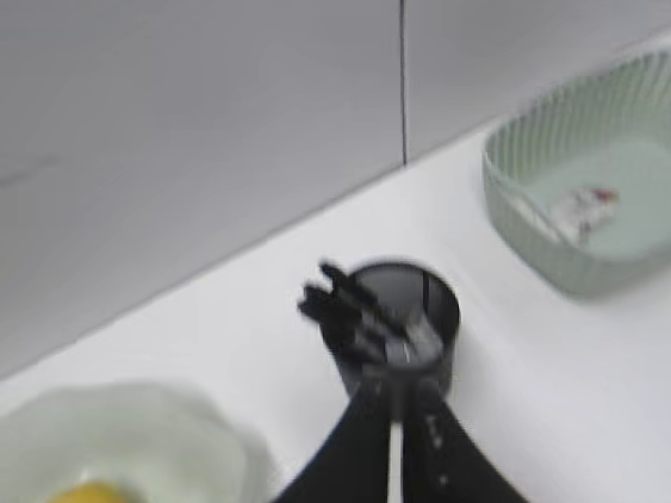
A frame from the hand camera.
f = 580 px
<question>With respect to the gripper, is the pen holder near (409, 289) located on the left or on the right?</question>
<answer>right</answer>
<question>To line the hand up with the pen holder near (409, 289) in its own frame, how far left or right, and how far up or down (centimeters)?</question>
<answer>You'd move 1.3 cm right and 6.9 cm down.</answer>
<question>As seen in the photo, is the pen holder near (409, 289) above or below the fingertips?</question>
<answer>The pen holder near (409, 289) appears above the fingertips in the photo.</answer>
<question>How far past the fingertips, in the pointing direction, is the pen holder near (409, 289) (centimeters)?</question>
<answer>23.6 cm or so.</answer>
